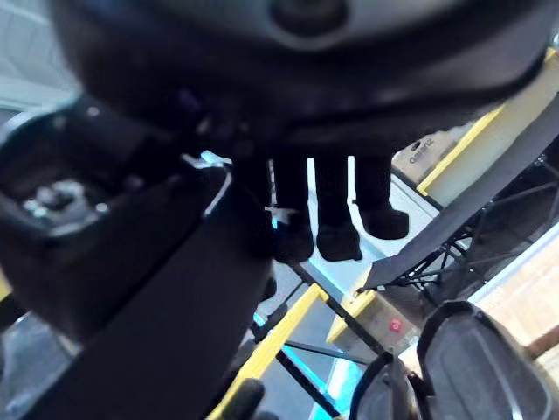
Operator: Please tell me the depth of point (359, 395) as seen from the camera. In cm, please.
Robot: 49.3
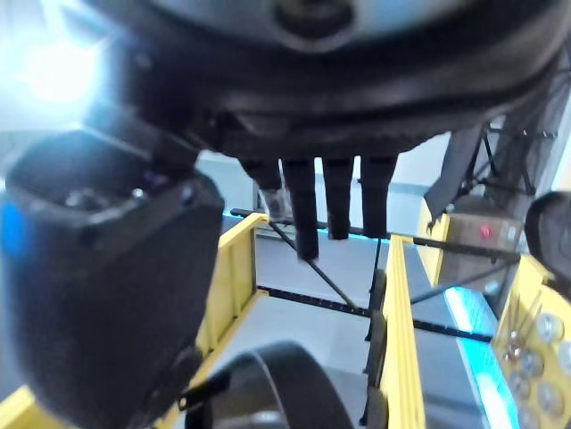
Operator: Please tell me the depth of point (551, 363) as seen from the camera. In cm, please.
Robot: 82.3
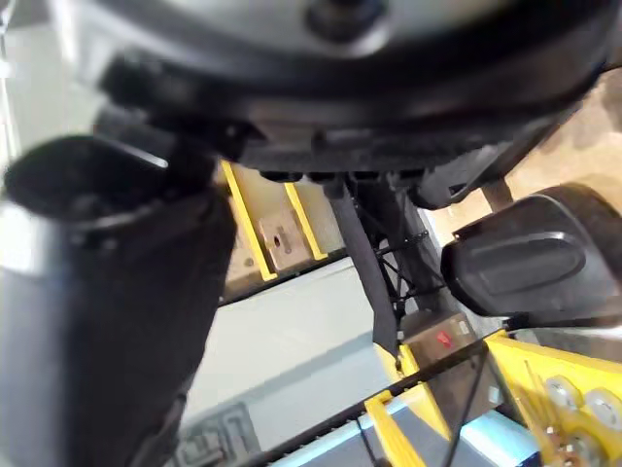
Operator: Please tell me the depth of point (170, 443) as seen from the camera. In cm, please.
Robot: 7.4
